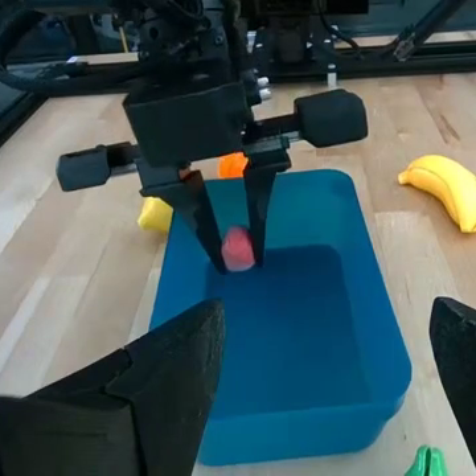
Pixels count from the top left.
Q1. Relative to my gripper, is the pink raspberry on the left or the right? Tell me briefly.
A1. Left for the pink raspberry.

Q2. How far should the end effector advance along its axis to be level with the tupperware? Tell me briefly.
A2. Approximately 156 millimeters.

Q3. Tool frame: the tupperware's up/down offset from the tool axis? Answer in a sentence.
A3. The tupperware is 99 millimeters down.

